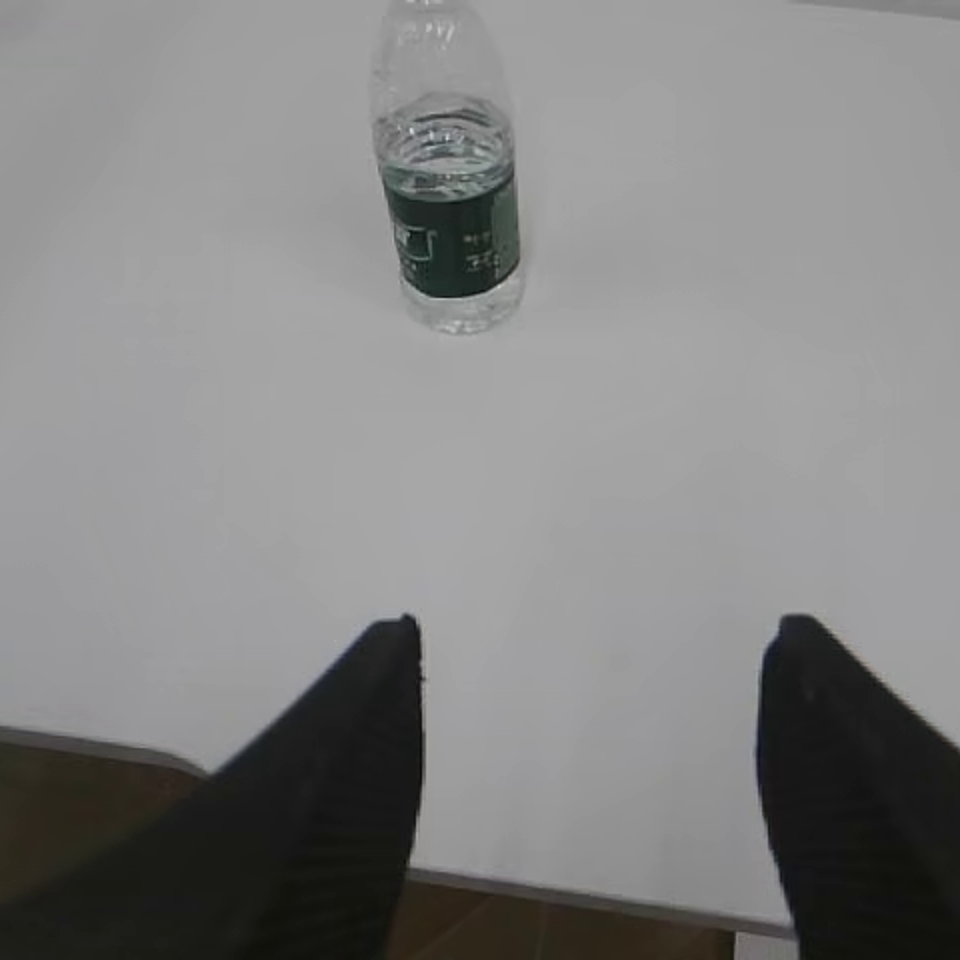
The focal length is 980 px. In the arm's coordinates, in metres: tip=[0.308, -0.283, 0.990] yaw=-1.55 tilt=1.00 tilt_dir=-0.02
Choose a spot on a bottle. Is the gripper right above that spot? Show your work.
Bottle: at (447, 191)
Going straight down, the gripper lands at: (530, 920)
Offset right in the image ≈ -0.040 m
Offset up in the image ≈ 0.265 m
Image right, in the arm's axes = (cos(yaw), sin(yaw)) = (cos(-1.55), sin(-1.55)) = (0.021, -1.000)
Image up, in the arm's axes = (-sin(yaw), cos(yaw)) = (1.000, 0.021)
Move = offset right · image right + offset up · image up = -0.040 · (0.021, -1.000) + 0.265 · (1.000, 0.021) = (0.264, 0.046) m
Goal = tip + move = (0.308, -0.283) + (0.264, 0.046) = (0.572, -0.237) m
Length of the move = √(0.264² + 0.046²) = 0.268 m
Lined up (within 0.02 m)? 0.268 ≥ 0.02, so no
